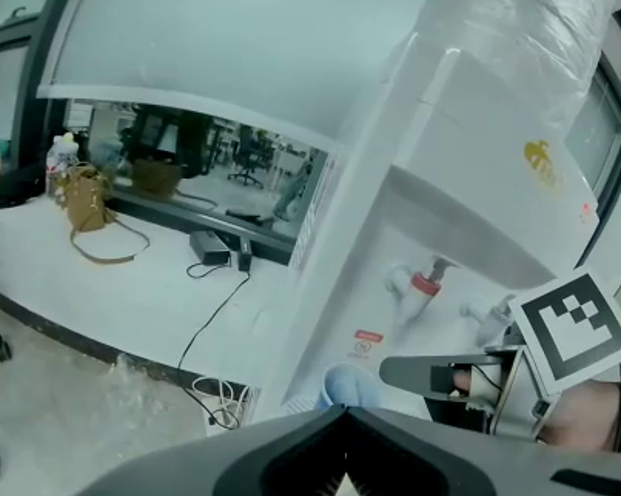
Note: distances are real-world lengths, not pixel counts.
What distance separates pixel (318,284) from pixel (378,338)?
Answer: 11.8 centimetres
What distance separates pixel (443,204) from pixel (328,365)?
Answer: 21.5 centimetres
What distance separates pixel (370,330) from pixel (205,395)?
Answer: 66.2 centimetres
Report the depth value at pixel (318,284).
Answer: 18.9 centimetres
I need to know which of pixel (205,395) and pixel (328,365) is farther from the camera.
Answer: pixel (205,395)
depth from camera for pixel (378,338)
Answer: 24.6 centimetres
